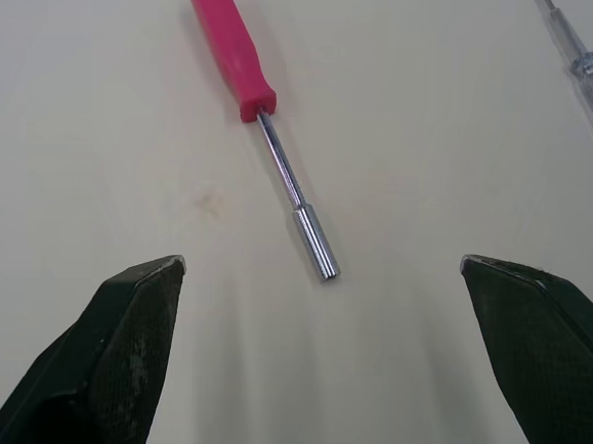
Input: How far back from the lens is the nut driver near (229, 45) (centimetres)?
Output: It's roughly 19.6 centimetres from the lens.
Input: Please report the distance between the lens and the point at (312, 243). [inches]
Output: 6.7 inches from the camera.
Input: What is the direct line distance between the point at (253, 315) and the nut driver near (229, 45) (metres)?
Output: Roughly 0.129 metres in a straight line.
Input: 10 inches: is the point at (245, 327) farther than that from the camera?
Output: No
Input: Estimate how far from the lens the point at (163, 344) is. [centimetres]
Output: Its depth is about 8.4 centimetres.
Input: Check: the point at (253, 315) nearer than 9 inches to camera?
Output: Yes
